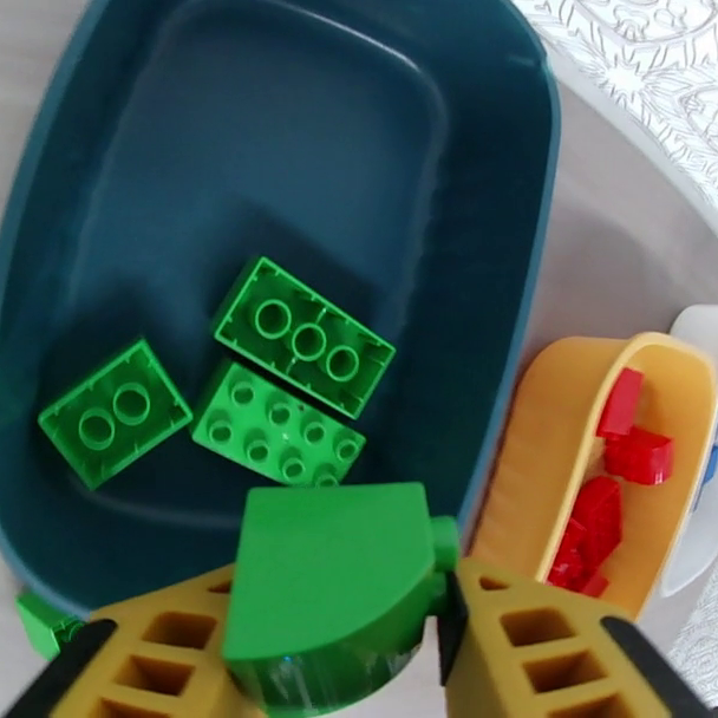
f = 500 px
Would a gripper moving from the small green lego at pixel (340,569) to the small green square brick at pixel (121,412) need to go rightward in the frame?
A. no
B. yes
A
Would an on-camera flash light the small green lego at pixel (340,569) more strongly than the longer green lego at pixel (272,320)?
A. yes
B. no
A
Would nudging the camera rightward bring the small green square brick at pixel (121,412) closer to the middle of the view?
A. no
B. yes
A
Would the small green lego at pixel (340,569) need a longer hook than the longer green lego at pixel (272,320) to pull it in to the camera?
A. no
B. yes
A
